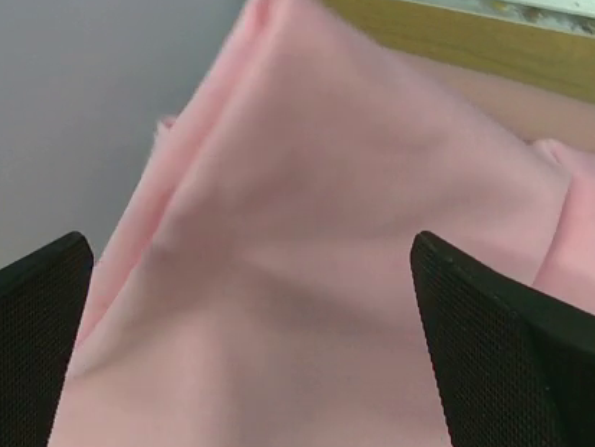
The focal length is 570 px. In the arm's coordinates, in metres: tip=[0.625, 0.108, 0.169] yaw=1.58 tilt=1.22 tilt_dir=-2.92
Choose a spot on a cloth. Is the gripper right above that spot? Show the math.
Cloth: at (254, 378)
Where the gripper would land: (371, 279)
Error right in the picture ≈ -0.049 m
Error up in the picture ≈ -0.039 m
Picture right, in the arm's axes = (cos(yaw), sin(yaw)) = (cos(1.58), sin(1.58)) = (-0.009, 1.000)
Picture up, in the arm's axes = (-sin(yaw), cos(yaw)) = (-1.000, -0.009)
Move = error right * picture right + error up * picture up = -0.049 * (-0.009, 1.000) + (-0.039) * (-1.000, -0.009) = (0.039, -0.049) m
Goal = tip + move = (0.625, 0.108) + (0.039, -0.049) = (0.664, 0.059) m
Length of the move = sqrt(0.039^2 + (-0.049)^2) = 0.063 m
Lined up (within 0.02 m)? 0.063 >= 0.02, so no
